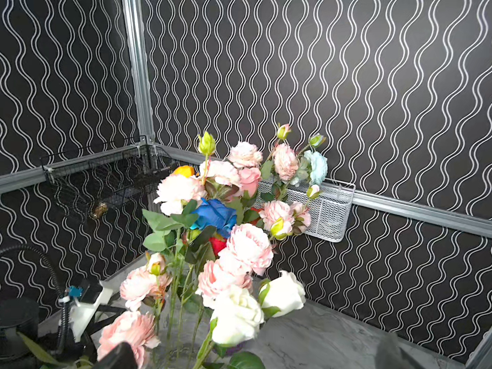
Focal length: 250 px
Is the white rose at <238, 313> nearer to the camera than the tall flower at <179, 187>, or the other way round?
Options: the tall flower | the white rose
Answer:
the white rose
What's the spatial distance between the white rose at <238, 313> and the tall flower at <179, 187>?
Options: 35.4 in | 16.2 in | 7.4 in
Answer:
7.4 in
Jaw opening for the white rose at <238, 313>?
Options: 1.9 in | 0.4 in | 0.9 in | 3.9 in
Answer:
1.9 in
